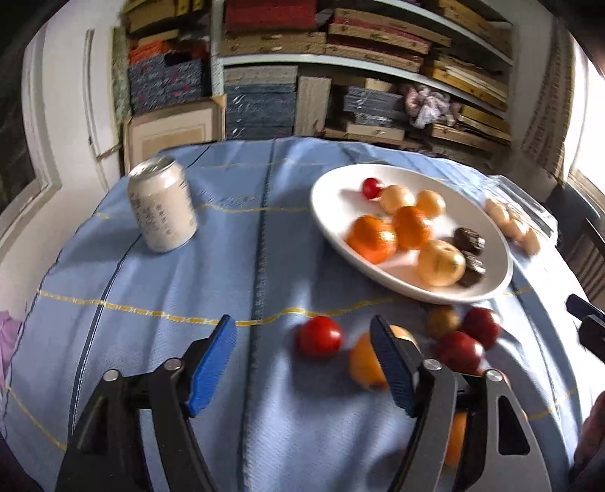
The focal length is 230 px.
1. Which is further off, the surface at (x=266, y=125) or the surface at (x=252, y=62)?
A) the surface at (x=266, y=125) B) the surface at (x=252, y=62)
A)
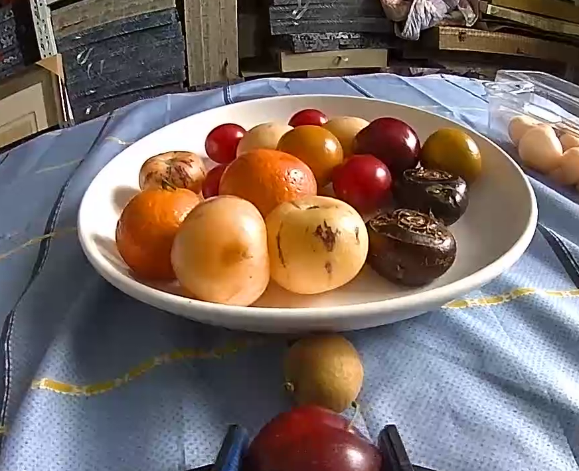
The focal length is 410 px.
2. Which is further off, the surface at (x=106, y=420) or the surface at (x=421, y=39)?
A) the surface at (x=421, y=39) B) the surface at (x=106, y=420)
A)
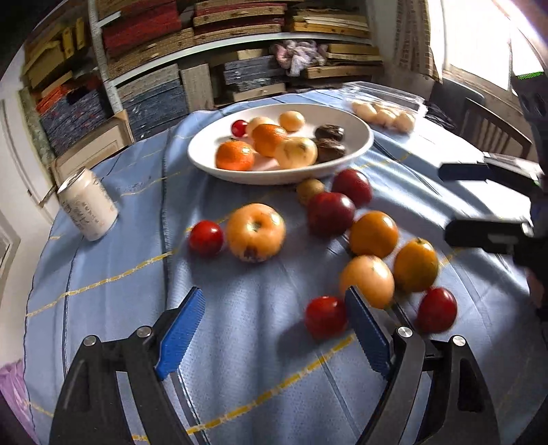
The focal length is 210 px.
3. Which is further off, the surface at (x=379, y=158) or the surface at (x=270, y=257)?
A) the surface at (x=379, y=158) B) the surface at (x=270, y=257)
A)
